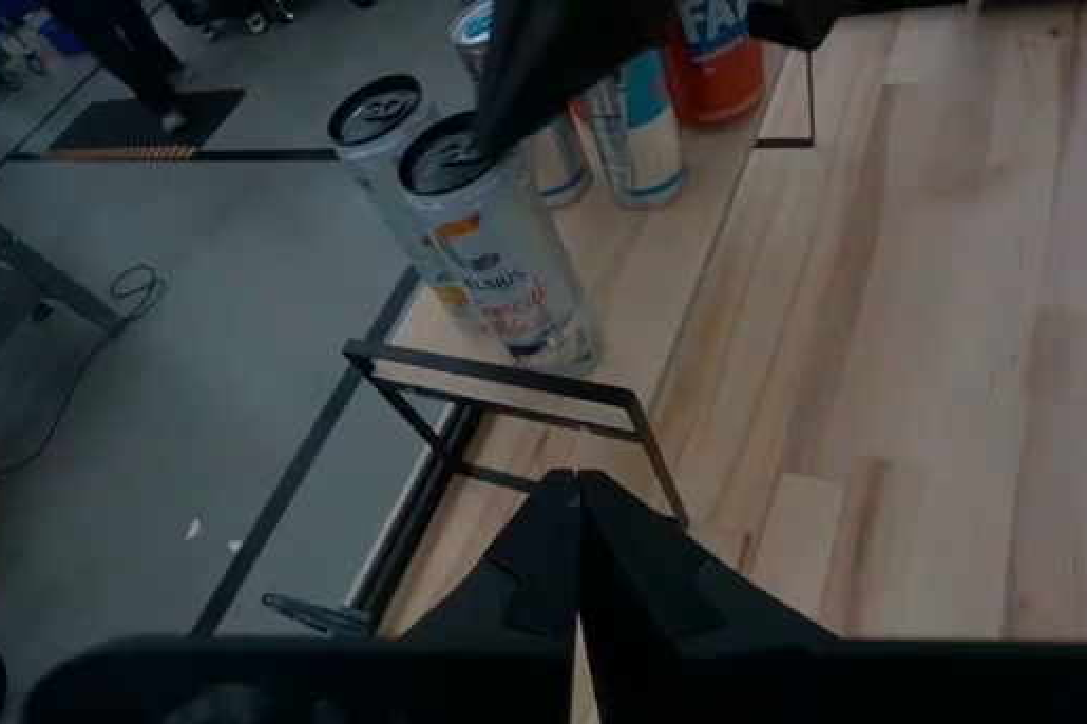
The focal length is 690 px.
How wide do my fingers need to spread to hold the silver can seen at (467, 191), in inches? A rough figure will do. 2
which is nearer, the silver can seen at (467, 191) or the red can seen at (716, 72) silver can
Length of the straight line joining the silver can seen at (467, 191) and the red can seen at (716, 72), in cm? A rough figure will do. 24
